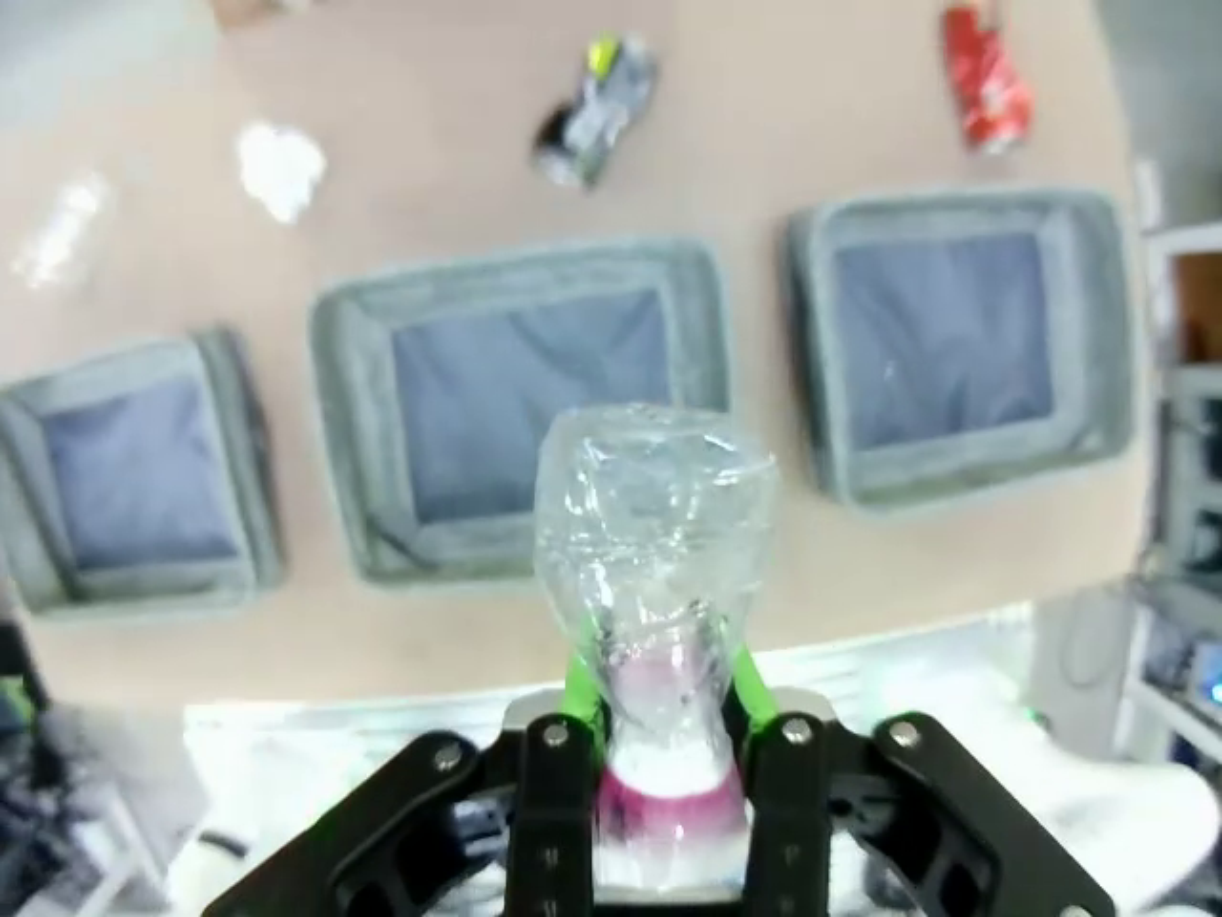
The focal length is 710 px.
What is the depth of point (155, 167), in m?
0.48
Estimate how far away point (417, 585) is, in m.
0.49
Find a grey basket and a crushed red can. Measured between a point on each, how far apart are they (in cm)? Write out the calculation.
Grey basket: pixel (447, 363), depth ≈ 52.1 cm
Crushed red can: pixel (995, 100), depth ≈ 44.6 cm
Offset across the image ≈ 48.3 cm
Depth offset = 52.1 - 44.6 = 7.5 cm
Distance = √(offset across the image² + depth offset²) = √(48.3² + 7.5²) = 48.9 cm
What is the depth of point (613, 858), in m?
0.12
